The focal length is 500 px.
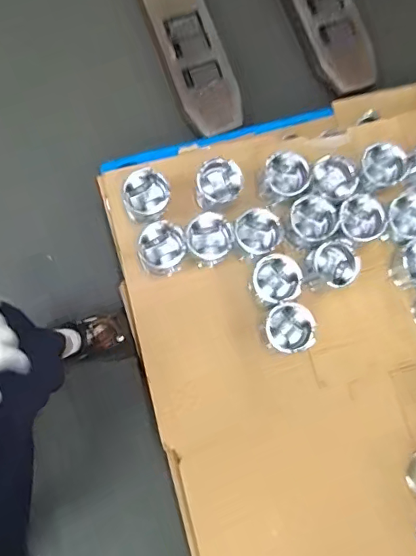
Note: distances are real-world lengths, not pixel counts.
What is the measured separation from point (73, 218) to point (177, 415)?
53.7 centimetres

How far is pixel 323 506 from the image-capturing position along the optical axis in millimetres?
1070

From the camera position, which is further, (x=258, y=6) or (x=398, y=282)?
(x=258, y=6)

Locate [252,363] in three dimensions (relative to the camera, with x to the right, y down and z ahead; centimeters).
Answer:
(9.4, 17.9, 107.0)

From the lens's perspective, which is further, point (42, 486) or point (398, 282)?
point (42, 486)

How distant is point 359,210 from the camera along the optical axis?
3.385 ft

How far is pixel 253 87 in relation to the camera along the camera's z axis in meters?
2.001

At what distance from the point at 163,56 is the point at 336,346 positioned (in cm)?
85.3

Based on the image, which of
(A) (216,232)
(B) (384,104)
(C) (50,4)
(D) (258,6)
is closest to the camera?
(A) (216,232)

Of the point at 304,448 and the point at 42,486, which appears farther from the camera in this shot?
the point at 42,486

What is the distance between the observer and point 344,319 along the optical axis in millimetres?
1073

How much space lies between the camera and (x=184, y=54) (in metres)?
1.320

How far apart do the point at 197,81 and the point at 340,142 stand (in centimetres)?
44.3

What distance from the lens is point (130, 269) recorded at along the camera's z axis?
1.088 m

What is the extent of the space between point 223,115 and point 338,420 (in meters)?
0.816

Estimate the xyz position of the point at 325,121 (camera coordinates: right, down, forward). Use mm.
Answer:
(285, -380, 1200)

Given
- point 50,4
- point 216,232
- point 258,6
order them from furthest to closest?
point 258,6
point 50,4
point 216,232

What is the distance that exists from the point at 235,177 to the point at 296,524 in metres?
0.710

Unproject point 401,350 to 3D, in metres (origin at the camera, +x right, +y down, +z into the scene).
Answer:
(0.401, 0.148, 1.060)

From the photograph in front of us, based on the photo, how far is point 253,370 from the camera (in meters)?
1.068

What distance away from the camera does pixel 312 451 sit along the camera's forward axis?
103.6 centimetres

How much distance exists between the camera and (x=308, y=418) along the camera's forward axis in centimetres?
103.7

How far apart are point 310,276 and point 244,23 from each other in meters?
1.303
